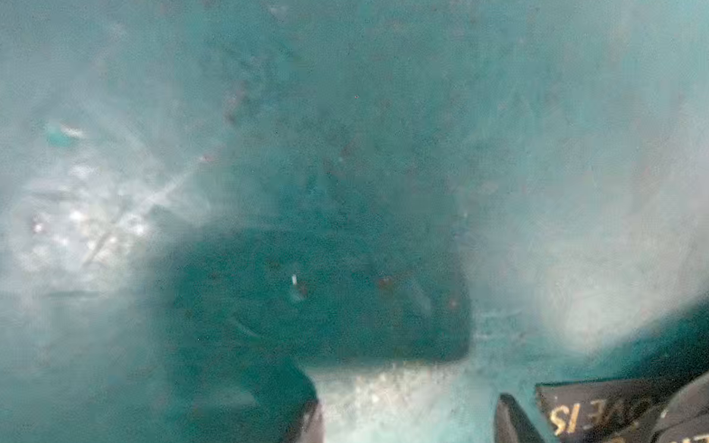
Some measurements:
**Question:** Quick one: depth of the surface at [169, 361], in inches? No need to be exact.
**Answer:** 3

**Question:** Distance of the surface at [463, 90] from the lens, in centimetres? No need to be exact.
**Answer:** 8

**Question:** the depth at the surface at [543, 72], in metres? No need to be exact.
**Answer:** 0.09

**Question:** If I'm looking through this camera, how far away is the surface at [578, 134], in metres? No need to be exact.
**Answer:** 0.09

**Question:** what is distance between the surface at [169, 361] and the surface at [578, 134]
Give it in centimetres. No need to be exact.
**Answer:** 10

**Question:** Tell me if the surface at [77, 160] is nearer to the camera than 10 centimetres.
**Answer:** Yes.

